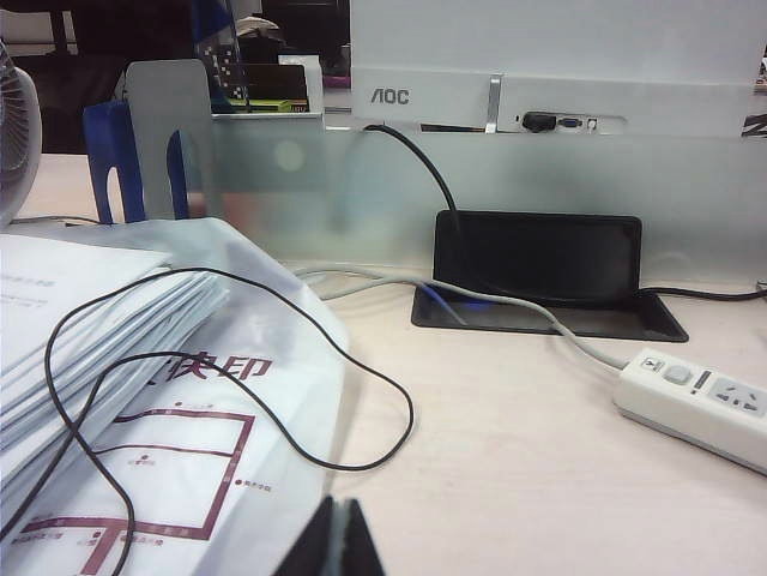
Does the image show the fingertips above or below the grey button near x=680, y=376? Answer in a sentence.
In the image, the fingertips are below the grey button near x=680, y=376.
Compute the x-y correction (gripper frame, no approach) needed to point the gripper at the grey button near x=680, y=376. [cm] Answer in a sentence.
The sideways and vertical offset from the gripper's axis to the grey button near x=680, y=376 is 21.5 cm to the right and 16.8 cm down.
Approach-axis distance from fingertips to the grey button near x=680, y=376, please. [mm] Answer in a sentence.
Only counting the approach direction, the grey button near x=680, y=376 is forward of the fingertip plane by 254 mm.
